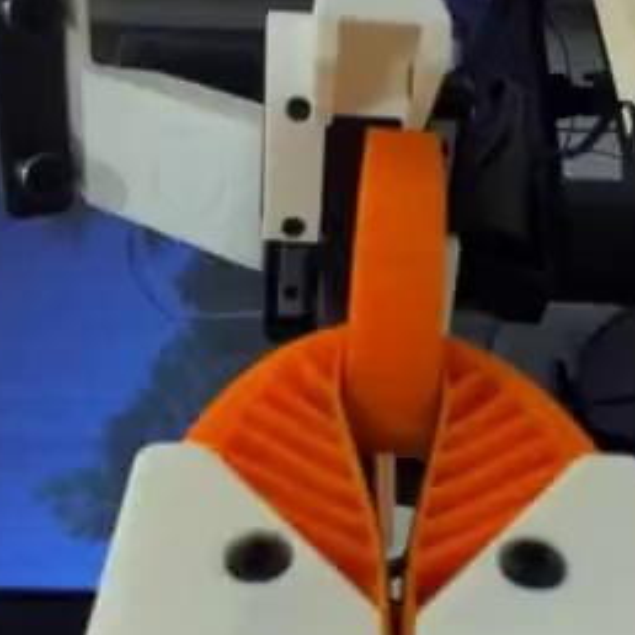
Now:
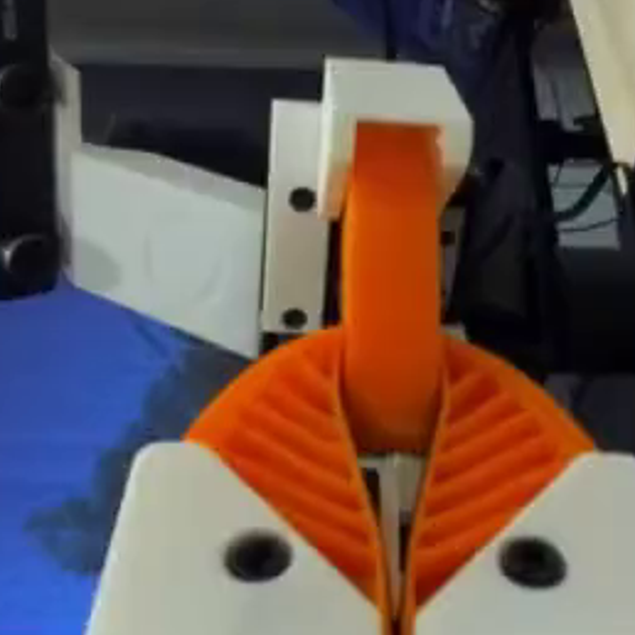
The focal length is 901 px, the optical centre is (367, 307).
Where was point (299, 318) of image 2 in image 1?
[297, 225]
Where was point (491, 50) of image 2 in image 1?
[501, 3]
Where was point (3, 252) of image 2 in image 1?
[20, 170]
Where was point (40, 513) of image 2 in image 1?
[50, 466]
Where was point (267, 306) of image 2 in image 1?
[267, 215]
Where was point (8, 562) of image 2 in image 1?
[18, 514]
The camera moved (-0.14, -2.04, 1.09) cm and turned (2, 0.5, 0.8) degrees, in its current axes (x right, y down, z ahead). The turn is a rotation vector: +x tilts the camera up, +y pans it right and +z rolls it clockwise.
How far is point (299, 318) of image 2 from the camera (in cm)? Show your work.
In image 1: (297, 225)
Lens distortion: small
Without the rotation = (297, 225) rotated by (-2, -0.5, -0.8) degrees = (288, 258)
Shift in y = 258 − 318 = -60 px
Pixels from centre = 258 − 307 = -49 px
Depth = (focal length × move down − pixels from centre × move ahead) / shift = (901 × (-2.04) − (-49) × 1.09) / (-60) = (-1838.04 − (-53.41)) / (-60) = -1784.63 / (-60) = 29.7 cm
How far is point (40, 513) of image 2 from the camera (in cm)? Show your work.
In image 1: (50, 466)
Lens distortion: small
Without the rotation = (50, 466) rotated by (-2, -0.5, -0.8) degrees = (41, 504)
Shift in y = 504 − 513 = -9 px, too small to triangulate
Depth ≈ 238.7 cm
